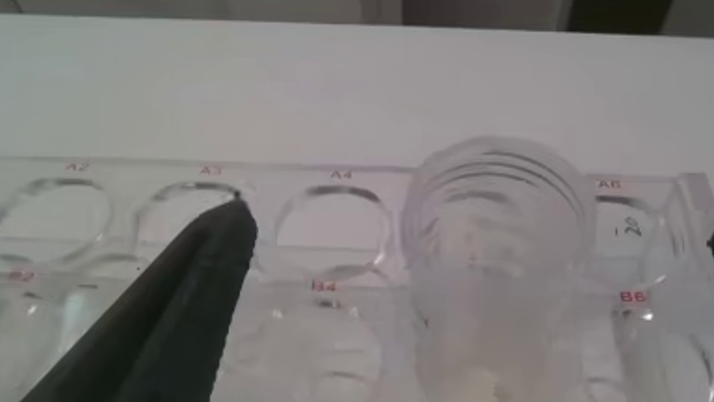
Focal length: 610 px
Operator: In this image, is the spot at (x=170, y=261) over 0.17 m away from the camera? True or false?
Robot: False.
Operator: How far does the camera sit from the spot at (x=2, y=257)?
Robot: That's 0.161 m.
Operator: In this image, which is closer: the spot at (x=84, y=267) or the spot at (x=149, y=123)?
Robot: Closer: the spot at (x=84, y=267)
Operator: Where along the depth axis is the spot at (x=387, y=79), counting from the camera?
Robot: Its depth is about 0.299 m.
